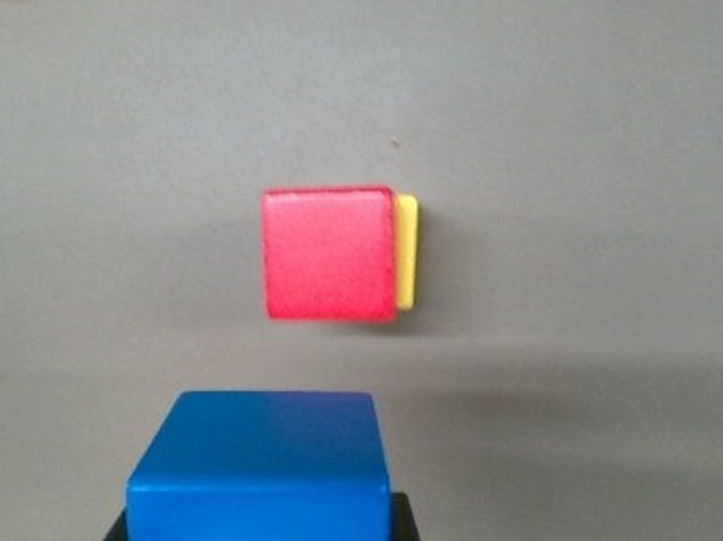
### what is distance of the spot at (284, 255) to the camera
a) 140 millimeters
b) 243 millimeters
b

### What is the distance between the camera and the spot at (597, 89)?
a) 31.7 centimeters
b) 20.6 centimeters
a

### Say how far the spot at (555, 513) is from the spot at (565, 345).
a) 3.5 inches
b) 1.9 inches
a

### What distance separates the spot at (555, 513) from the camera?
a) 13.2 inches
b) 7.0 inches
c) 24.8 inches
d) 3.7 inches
a

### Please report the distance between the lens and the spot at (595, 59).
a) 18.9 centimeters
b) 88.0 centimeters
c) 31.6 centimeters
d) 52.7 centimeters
c

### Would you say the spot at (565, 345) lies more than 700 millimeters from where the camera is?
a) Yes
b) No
b

